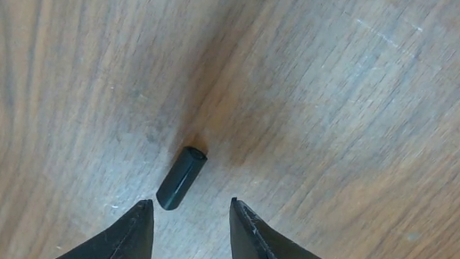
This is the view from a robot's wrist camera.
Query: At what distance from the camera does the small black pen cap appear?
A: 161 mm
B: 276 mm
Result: A
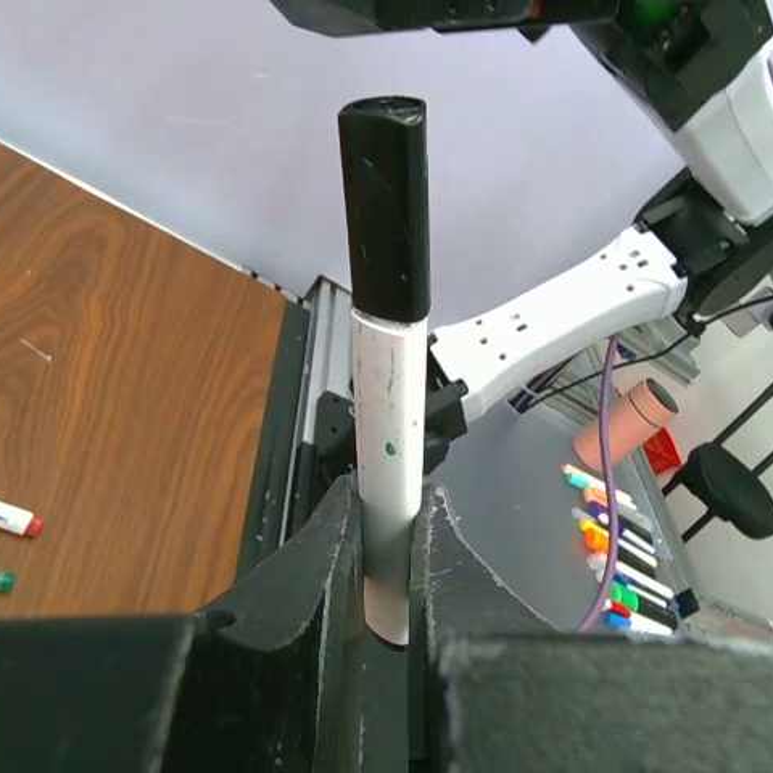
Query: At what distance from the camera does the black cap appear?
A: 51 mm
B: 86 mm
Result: B
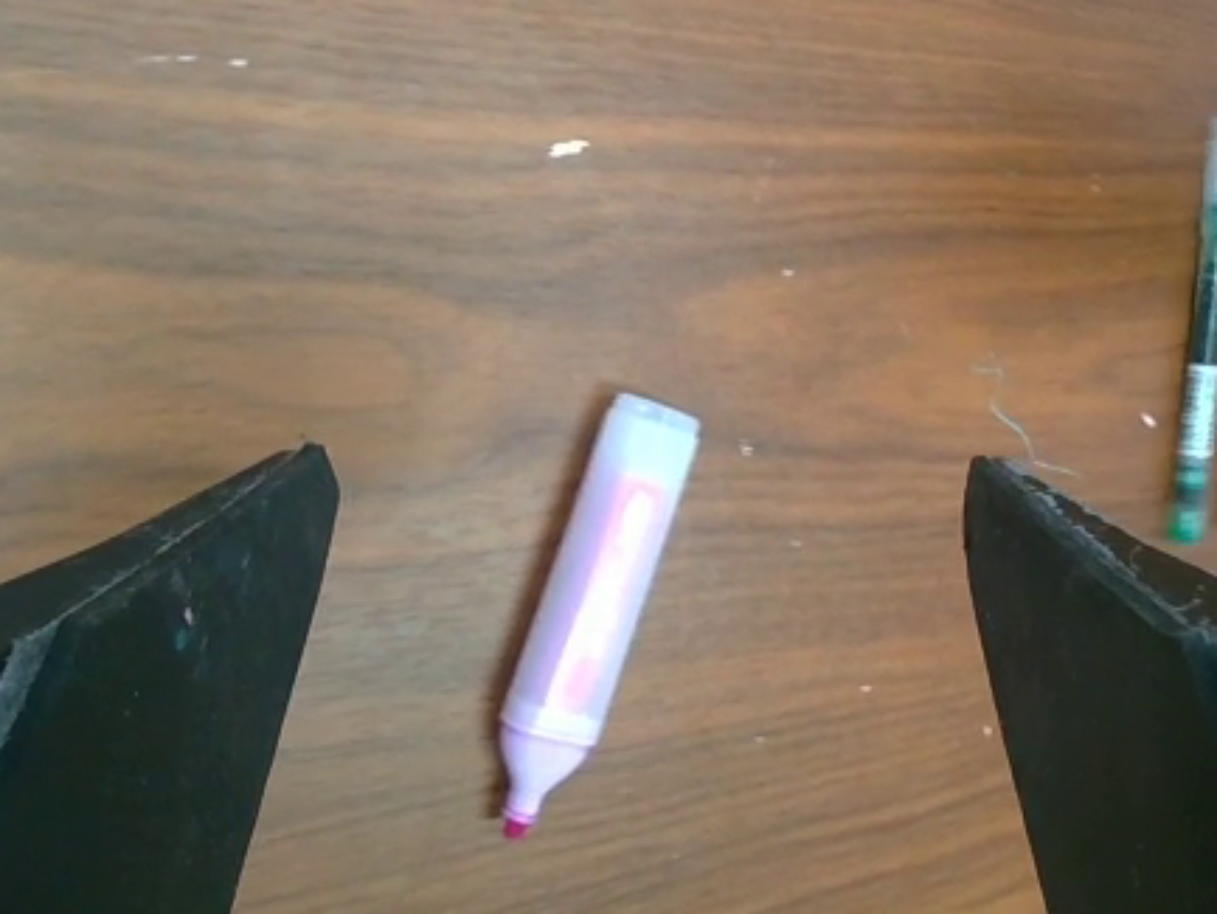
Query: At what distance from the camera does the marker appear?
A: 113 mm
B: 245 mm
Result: B
